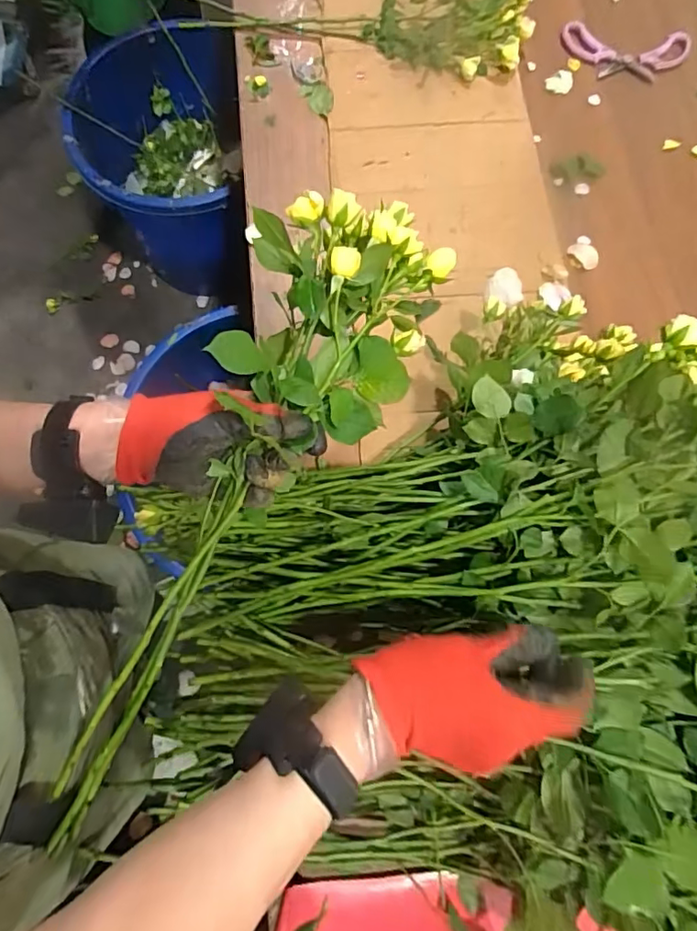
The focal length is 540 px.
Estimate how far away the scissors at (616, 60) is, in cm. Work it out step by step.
Edges: (560, 40), (690, 52)
True size across the view: about 20.5 cm
Apparent size = sqrt((690 - 560)^2 + (52 - 40)^2) = 131 px
Depth = focal length * true size / apparent size = 540 * 20.5 / 131 = 84.5 cm
